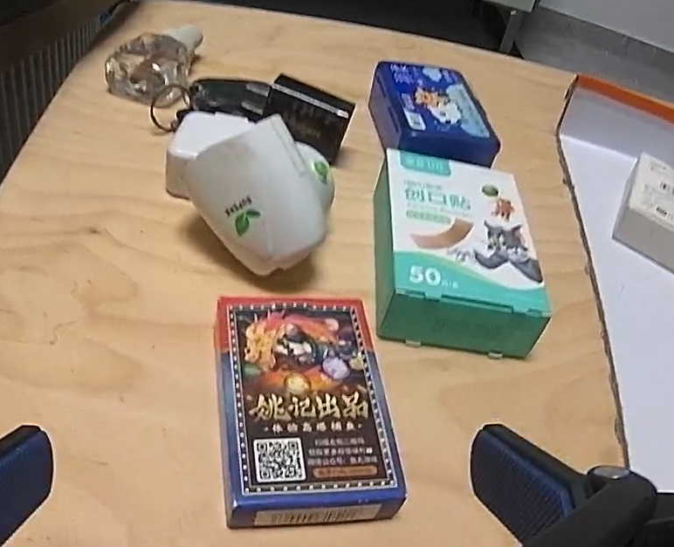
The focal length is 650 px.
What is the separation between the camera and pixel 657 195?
1.168ft

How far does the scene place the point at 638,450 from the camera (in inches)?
10.02

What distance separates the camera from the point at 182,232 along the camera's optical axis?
0.295 metres

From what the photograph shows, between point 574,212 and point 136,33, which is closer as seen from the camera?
point 574,212

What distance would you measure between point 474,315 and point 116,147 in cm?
20.6

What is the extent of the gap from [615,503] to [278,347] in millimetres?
162

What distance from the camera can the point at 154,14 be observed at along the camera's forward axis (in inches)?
18.12

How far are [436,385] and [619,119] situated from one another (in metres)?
0.272

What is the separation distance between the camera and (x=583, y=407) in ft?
0.877

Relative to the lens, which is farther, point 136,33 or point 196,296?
point 136,33

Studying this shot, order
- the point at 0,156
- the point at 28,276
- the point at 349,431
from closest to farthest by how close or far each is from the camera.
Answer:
the point at 349,431 → the point at 28,276 → the point at 0,156

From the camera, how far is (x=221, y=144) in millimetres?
251

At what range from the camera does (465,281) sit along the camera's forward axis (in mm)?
263

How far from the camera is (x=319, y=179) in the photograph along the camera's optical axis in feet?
0.907

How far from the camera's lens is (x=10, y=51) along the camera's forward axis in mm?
316

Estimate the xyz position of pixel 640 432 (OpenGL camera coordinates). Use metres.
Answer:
(0.136, -0.069, -0.262)

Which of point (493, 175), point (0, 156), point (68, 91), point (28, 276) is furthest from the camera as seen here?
point (0, 156)

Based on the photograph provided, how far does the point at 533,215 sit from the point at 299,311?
17.5 centimetres

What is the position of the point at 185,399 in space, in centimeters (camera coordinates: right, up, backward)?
(-5.5, -4.7, -23.3)

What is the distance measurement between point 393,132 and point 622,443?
0.203m

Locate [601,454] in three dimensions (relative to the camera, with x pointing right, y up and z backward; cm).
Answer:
(11.3, -7.5, -25.2)

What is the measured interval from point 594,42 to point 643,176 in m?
1.564

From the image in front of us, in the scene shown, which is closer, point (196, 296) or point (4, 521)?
point (4, 521)
